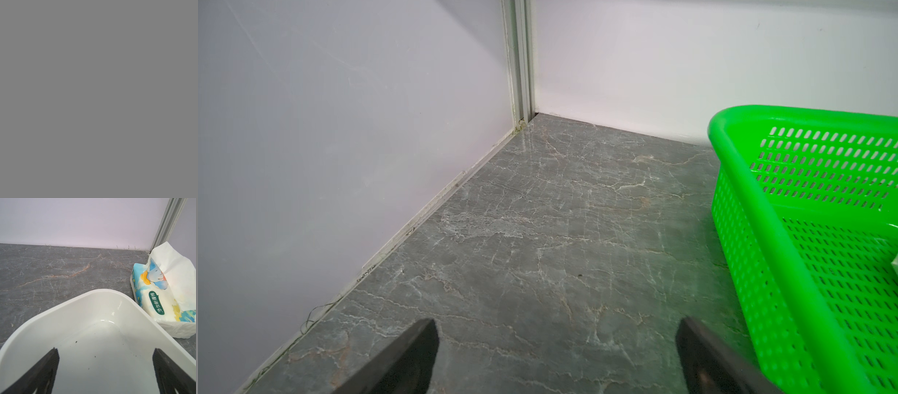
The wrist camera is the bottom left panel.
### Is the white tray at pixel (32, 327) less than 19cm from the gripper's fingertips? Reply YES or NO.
YES

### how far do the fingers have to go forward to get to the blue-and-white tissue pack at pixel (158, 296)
0.097m

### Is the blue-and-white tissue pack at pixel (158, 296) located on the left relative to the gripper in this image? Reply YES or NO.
NO

